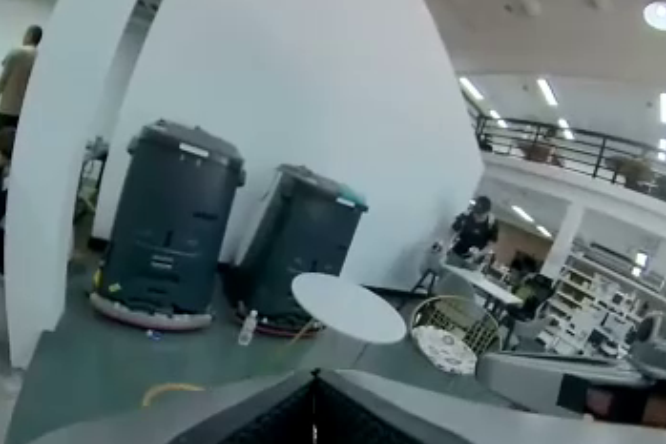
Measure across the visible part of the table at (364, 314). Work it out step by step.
True size ≈ 48.8 cm
Edges: (290, 285), (405, 331)
Apparent size = √((405 - 290)² + (331 - 285)²) = 124 px
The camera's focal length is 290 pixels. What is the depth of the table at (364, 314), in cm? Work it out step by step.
Depth = focal length · true size / apparent size = 290 · 48.8 / 124 = 114.1 cm
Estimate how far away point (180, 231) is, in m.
1.334
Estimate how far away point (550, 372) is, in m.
0.127
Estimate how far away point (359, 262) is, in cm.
301.8
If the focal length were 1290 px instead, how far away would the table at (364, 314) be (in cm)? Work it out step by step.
Depth = focal length · true size / apparent size = 1290 · 48.8 / 124 = 507.7 cm
